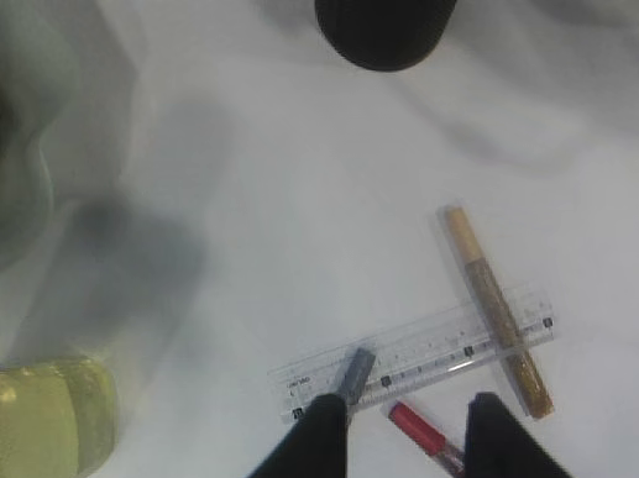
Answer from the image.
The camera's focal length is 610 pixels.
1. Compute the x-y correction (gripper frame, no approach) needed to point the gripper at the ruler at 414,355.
0.7 cm to the right, 9.4 cm down
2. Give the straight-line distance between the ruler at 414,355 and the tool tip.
around 22.8 cm
